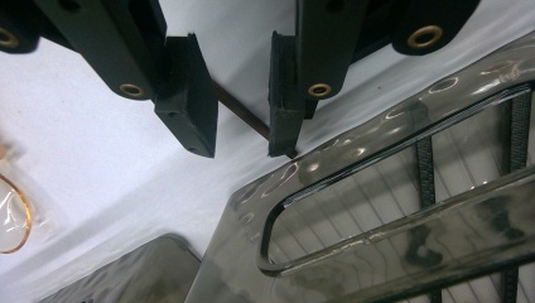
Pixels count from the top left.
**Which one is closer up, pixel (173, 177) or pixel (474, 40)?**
pixel (474, 40)

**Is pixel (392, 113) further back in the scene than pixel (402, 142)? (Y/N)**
Y.

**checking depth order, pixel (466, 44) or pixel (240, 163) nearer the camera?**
pixel (466, 44)

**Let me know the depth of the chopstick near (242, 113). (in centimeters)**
11.8

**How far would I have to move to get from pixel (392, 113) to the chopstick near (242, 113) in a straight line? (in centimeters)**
5.9

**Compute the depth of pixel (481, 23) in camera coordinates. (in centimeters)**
9.5

